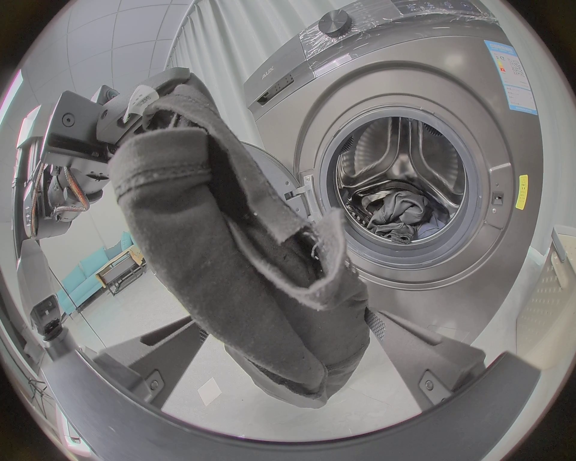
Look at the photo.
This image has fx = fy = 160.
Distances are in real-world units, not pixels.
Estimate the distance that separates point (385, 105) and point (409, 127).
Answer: That's roughly 12 in.
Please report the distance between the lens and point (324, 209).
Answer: I'd say 15 in.
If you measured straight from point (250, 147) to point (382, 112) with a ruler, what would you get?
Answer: Somewhere around 11 in.
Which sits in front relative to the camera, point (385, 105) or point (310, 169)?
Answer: I'd say point (385, 105).
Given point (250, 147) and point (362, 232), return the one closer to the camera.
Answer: Point (250, 147), I think.
